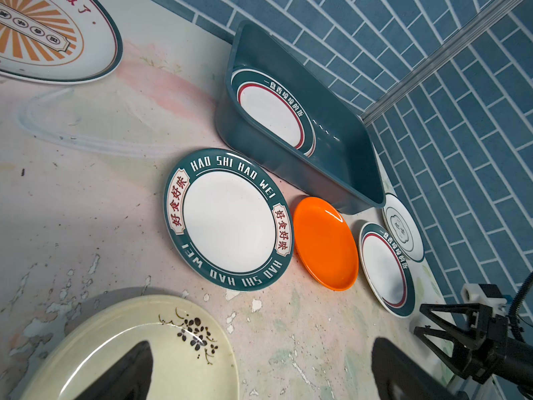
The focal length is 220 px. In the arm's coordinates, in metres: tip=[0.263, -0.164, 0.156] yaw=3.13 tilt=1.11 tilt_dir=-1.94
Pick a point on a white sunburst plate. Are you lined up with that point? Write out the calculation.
White sunburst plate: at (37, 40)
Where the gripper would land, going straight down: (163, 357)
Gap right in the image ≈ -0.184 m
Gap up in the image ≈ 0.274 m
Image right, in the arm's axes = (cos(yaw), sin(yaw)) = (cos(3.13), sin(3.13)) = (-1.000, 0.012)
Image up, in the arm's axes = (-sin(yaw), cos(yaw)) = (-0.012, -1.000)
Move = gap right × image right + gap up × image up = -0.184 × (-1.000, 0.012) + 0.274 × (-0.012, -1.000) = (0.181, -0.276) m
Target = tip + move = (0.263, -0.164) + (0.181, -0.276) = (0.444, -0.440) m
Length of the move = √(0.181² + (-0.276)²) = 0.330 m
Lined up (within 0.02 m)? 0.330 ≥ 0.02, so no
